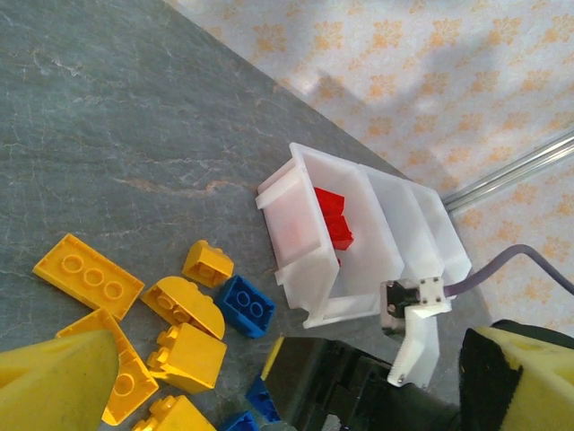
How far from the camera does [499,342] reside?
77mm

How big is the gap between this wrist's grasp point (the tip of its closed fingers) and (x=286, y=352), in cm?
17.0

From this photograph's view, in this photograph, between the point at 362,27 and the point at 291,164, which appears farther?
the point at 362,27

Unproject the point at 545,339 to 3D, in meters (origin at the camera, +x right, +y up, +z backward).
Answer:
(0.120, -0.056, -0.160)

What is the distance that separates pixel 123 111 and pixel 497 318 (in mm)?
814

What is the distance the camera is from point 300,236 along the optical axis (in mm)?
359

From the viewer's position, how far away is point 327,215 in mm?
409

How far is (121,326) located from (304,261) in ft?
0.55

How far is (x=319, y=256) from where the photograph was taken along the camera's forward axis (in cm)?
32.8

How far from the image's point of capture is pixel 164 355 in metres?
0.23

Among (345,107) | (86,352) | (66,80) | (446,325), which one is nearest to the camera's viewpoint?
(86,352)

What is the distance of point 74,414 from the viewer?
0.08 m

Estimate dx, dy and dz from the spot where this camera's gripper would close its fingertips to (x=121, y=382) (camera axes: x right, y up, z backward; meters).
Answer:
(-0.100, -0.068, -0.122)

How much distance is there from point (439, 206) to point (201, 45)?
17.93 inches

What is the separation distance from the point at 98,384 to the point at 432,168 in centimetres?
85.6

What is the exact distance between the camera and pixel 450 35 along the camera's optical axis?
22.41 inches

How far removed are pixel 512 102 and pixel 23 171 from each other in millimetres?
792

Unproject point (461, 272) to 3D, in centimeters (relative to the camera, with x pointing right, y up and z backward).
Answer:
(28.8, -9.1, -56.6)

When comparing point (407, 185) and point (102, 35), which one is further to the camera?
point (407, 185)

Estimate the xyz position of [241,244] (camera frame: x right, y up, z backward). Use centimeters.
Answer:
(-4.2, -2.9, -36.3)

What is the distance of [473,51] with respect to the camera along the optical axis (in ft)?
1.95

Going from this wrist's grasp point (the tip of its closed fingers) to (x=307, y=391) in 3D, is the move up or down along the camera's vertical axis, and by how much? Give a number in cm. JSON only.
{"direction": "down", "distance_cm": 7.8}

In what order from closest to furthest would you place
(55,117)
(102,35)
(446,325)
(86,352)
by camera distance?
(86,352) < (55,117) < (102,35) < (446,325)

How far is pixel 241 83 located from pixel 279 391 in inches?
16.32

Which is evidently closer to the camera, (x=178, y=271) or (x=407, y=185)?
(x=178, y=271)

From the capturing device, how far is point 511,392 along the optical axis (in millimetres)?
72

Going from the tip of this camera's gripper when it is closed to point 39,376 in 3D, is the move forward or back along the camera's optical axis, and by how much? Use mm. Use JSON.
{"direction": "back", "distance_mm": 24}
